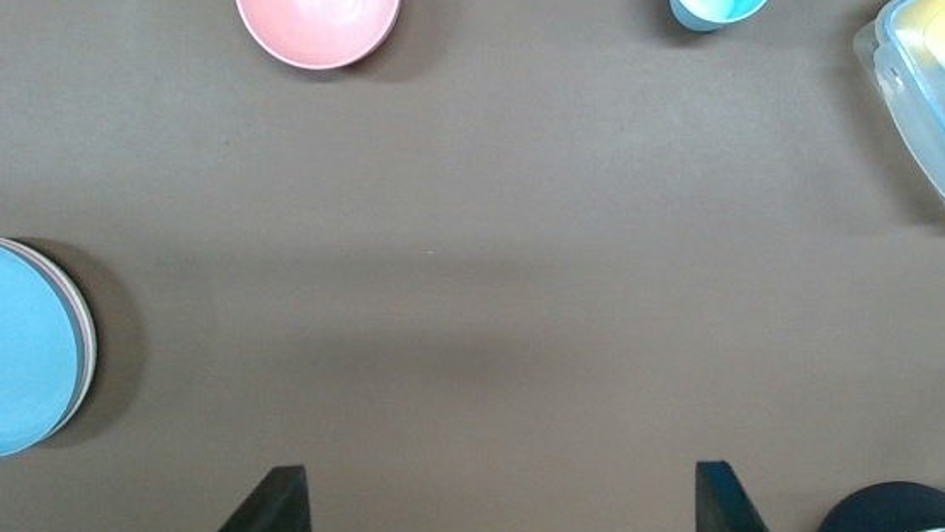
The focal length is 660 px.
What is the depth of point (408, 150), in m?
0.58
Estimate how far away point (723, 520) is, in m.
0.12
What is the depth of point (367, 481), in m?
0.61
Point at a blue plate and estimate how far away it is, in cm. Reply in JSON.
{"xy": [22, 347], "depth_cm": 60.1}
